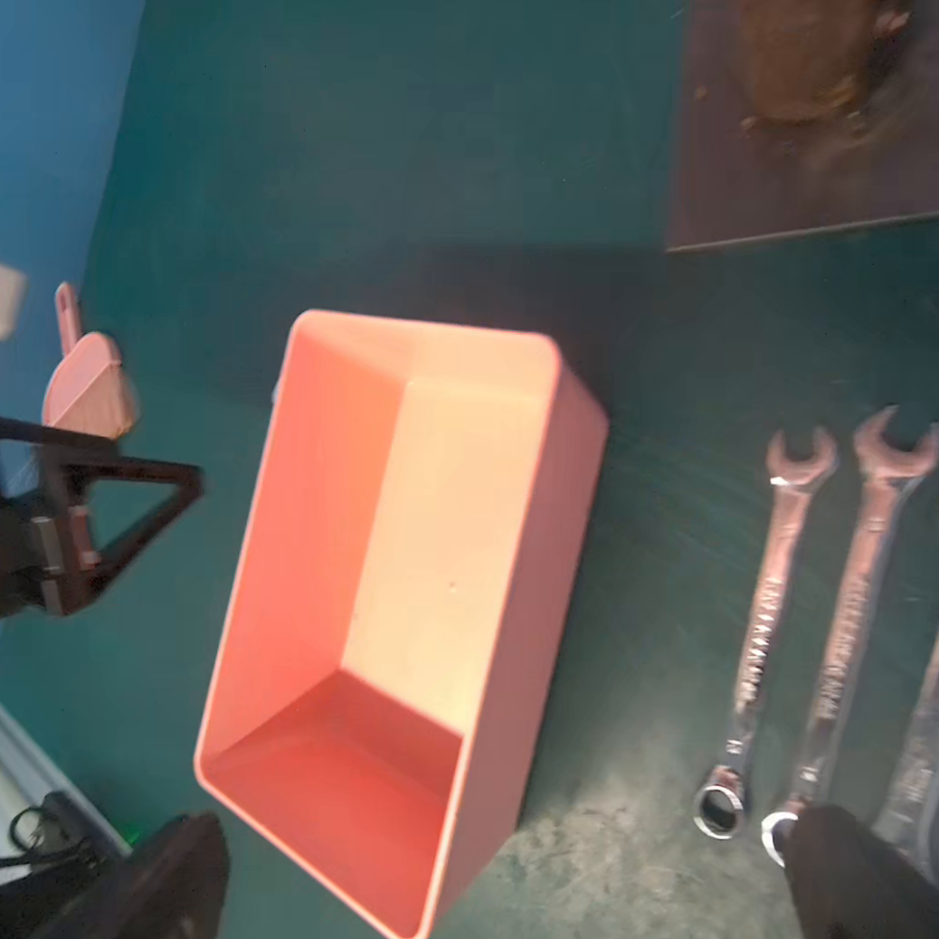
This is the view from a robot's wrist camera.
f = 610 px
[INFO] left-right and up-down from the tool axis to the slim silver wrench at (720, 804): Right 9.5 centimeters / down 13.0 centimeters.
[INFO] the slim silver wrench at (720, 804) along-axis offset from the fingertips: 12.5 centimeters.
